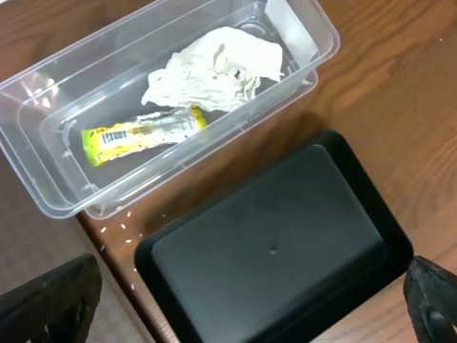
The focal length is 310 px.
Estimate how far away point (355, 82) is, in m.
0.412
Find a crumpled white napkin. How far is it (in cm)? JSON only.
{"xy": [213, 71], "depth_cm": 36.9}
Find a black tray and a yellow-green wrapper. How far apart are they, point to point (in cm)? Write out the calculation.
Black tray: pixel (270, 247), depth ~ 37.3 cm
Yellow-green wrapper: pixel (142, 136), depth ~ 34.6 cm
Difference across the image ~ 19.6 cm
Depth difference = 37.3 - 34.6 = 2.7 cm
Total distance = sqrt(difference across the image**2 + depth difference**2) = sqrt(19.6**2 + 2.7**2) = 19.8 cm
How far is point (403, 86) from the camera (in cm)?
41.8
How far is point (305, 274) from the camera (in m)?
0.373
